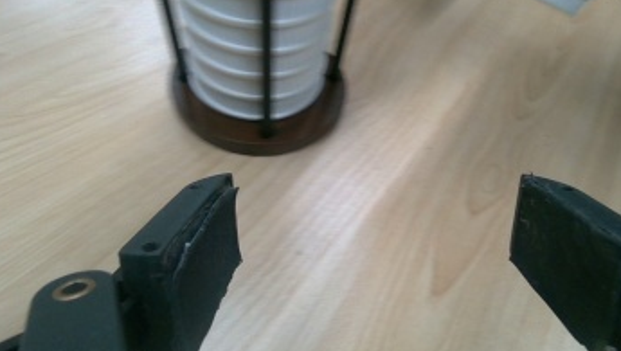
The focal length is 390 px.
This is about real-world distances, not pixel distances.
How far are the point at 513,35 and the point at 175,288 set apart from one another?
36.5 cm

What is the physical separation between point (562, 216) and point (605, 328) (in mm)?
22

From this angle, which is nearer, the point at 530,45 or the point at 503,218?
the point at 503,218

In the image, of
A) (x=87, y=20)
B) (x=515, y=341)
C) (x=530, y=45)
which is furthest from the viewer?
(x=530, y=45)

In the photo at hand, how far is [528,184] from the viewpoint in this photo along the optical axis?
90 millimetres

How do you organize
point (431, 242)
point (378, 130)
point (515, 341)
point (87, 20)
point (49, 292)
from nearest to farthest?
point (49, 292) → point (515, 341) → point (431, 242) → point (378, 130) → point (87, 20)

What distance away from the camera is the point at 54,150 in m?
0.210

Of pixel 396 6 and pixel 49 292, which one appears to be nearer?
pixel 49 292

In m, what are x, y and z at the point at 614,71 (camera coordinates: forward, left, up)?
(0.320, -0.264, 0.091)

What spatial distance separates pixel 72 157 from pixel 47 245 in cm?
5.0

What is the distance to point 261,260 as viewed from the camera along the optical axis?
18.7 cm

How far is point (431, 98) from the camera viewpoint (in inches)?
10.64

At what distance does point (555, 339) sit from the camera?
17.8 centimetres

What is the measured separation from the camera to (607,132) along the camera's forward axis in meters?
0.271

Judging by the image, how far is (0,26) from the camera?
260 millimetres

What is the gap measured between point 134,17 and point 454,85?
9.24 inches

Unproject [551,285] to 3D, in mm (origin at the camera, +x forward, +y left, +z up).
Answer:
(82, -53, -24)

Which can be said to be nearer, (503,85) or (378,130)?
(378,130)

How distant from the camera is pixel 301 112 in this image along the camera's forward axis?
23.0 centimetres

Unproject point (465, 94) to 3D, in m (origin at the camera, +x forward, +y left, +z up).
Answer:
(0.278, -0.113, 0.059)

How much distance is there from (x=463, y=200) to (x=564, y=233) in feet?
0.481

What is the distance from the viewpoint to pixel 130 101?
0.235 m

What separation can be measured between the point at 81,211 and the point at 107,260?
3.0 cm
